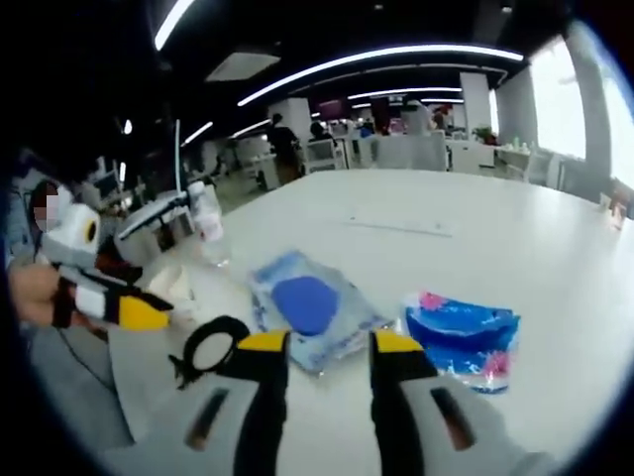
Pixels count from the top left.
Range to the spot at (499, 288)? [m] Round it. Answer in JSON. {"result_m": 0.21}
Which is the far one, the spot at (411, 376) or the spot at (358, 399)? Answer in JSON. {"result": "spot at (358, 399)"}
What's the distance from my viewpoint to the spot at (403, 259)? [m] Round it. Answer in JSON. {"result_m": 0.32}
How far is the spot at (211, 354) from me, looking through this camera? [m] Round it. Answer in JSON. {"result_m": 0.20}
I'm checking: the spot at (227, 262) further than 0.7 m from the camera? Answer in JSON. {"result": false}
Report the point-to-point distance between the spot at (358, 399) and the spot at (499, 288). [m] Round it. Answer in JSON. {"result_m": 0.24}
